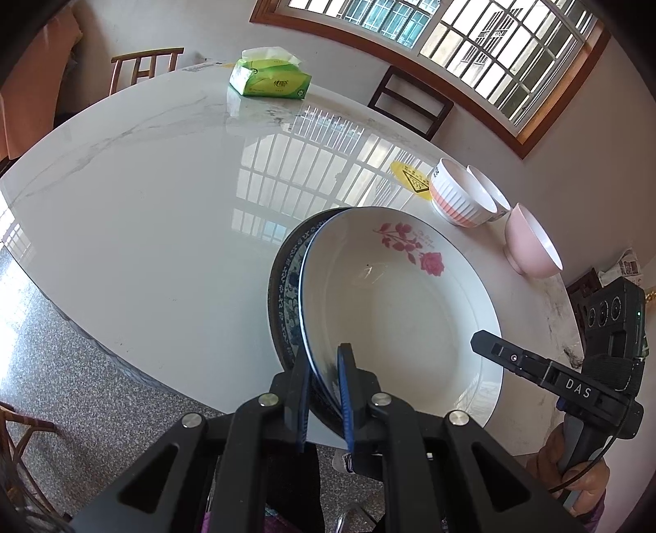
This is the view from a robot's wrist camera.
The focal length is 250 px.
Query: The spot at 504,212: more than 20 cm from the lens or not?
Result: Yes
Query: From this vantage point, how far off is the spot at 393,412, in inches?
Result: Approximately 2.8 in
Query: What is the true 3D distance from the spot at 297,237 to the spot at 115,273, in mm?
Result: Approximately 135 mm
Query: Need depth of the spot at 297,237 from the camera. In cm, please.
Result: Approximately 16.4 cm
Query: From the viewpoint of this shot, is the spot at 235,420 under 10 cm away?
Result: Yes
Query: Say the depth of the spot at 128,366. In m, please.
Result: Approximately 0.118 m
